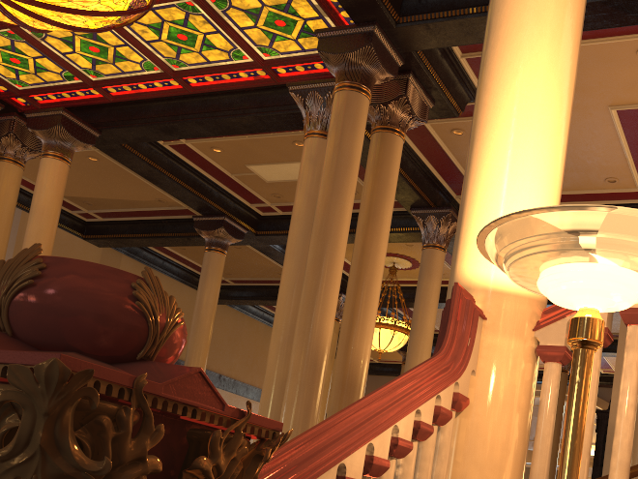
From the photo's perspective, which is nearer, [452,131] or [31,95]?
[452,131]

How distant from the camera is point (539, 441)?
103 inches

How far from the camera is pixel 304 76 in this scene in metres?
10.3

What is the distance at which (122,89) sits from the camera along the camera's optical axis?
11478mm

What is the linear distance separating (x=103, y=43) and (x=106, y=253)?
7765 mm

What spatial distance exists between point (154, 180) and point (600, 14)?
7.64m

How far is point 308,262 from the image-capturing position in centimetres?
811

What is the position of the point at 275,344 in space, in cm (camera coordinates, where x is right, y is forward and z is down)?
(-47, 896, 110)

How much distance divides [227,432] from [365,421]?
2.91ft

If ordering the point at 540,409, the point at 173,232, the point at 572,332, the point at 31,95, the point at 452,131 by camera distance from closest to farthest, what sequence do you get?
the point at 572,332 < the point at 540,409 < the point at 452,131 < the point at 31,95 < the point at 173,232

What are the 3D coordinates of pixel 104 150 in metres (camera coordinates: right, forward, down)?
(-2.96, 12.68, -1.15)

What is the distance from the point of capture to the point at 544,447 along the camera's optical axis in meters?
2.61

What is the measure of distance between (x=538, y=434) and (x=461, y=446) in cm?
27

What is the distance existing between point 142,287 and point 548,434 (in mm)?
1805

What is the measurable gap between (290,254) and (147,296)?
26.4 feet

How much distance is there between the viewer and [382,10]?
326 inches

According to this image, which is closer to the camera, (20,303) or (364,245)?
(20,303)

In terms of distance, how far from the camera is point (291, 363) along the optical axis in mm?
7812

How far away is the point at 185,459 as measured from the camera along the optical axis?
4.04 feet

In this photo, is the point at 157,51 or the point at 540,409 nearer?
the point at 540,409

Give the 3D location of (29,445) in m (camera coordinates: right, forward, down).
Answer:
(-0.33, 0.99, 0.24)

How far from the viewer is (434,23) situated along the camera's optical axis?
27.3 ft

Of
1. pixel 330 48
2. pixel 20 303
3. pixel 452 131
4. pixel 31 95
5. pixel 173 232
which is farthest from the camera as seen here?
pixel 173 232
